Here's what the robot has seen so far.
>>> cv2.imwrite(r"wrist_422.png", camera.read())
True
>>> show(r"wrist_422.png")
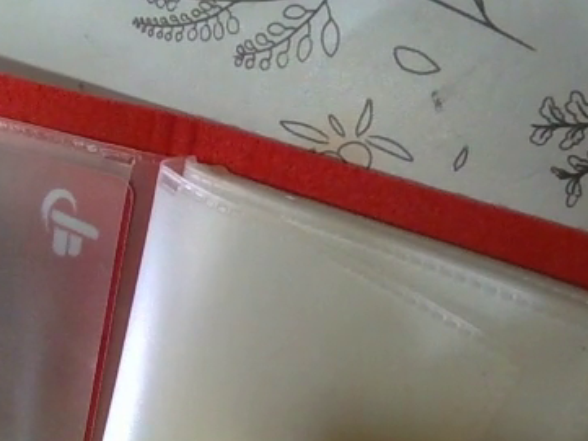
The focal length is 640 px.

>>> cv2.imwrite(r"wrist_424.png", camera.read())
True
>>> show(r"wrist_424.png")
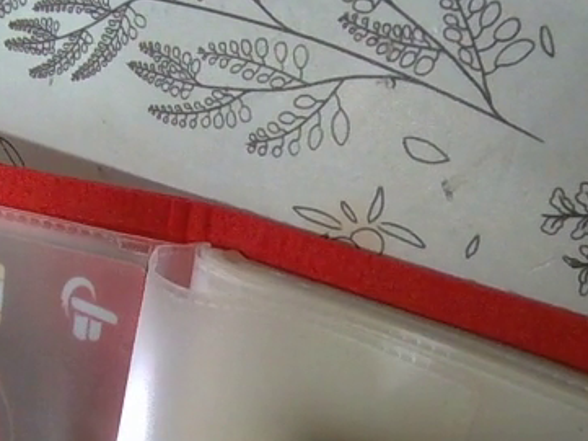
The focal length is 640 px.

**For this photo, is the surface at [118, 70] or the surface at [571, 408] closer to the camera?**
Looks like the surface at [571, 408].

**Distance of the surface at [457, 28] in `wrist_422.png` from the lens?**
It's about 84 mm away.

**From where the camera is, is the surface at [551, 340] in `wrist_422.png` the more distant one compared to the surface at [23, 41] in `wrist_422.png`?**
no

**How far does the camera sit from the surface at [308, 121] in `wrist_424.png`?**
The depth is 93 mm.

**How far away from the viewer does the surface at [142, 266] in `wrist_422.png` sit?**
That's 99 mm.

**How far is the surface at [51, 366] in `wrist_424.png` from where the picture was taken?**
Looks like 103 mm.

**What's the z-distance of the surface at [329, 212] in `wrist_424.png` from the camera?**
94 mm, roughly.

